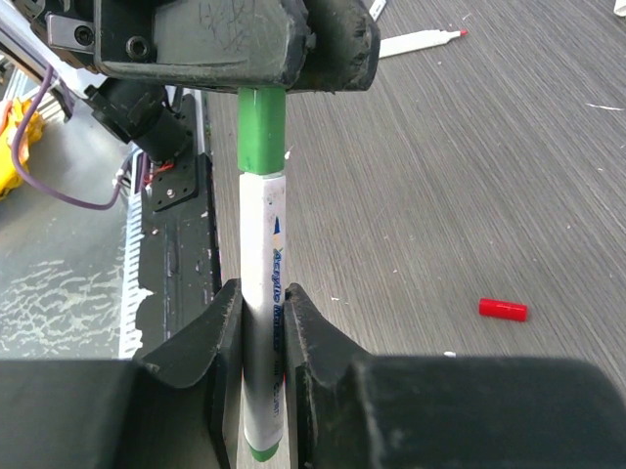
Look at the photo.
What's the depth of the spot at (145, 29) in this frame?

12.4cm

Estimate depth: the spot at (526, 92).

40.3cm

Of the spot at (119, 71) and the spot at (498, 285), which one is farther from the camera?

the spot at (498, 285)

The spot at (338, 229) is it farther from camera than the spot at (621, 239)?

yes

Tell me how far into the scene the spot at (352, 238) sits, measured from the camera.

40.1cm

